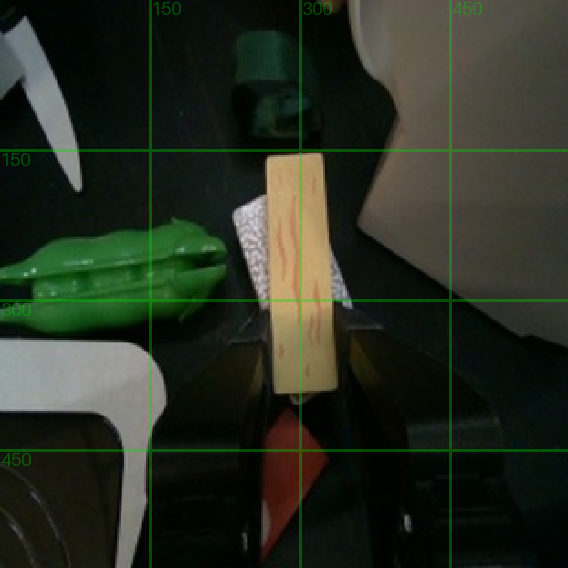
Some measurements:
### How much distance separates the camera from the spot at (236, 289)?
The z-distance from the camera to the spot at (236, 289) is 16.5 centimeters.

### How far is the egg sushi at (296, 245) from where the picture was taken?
The egg sushi at (296, 245) has a depth from the camera of 14.1 centimeters.

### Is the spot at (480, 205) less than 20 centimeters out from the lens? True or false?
True

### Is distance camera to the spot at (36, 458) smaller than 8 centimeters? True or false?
False

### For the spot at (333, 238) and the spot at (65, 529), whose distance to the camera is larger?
Between the spot at (333, 238) and the spot at (65, 529), the one lying at greater depth is the spot at (333, 238).

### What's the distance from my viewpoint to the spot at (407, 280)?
The spot at (407, 280) sits 17.3 centimeters from the camera.

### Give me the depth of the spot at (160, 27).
From where the picture was taken, the spot at (160, 27) is about 19.5 centimeters away.

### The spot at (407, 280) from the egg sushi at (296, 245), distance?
The estimated distance from the egg sushi at (296, 245) to the spot at (407, 280) is 6.5 centimeters.

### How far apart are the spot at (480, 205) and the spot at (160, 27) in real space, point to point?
Straight-line distance, the spot at (480, 205) to the spot at (160, 27): 18.0 centimeters.

